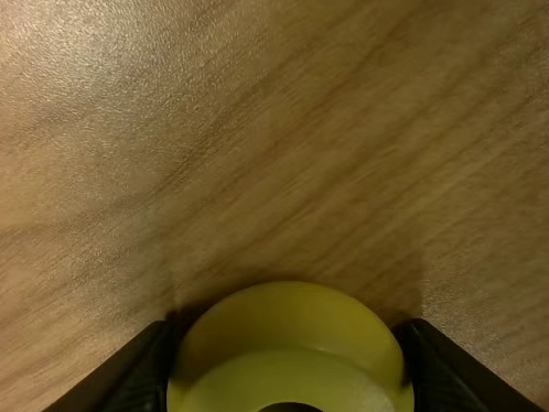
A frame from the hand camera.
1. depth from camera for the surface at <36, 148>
That's 0.079 metres.
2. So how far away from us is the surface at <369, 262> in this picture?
The depth is 0.086 metres.
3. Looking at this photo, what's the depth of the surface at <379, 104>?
Looks like 0.073 metres.
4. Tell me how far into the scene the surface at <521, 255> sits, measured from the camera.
Its depth is about 0.084 metres.
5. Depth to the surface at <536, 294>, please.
Somewhere near 0.088 metres.
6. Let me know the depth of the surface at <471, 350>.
About 0.094 metres from the camera.
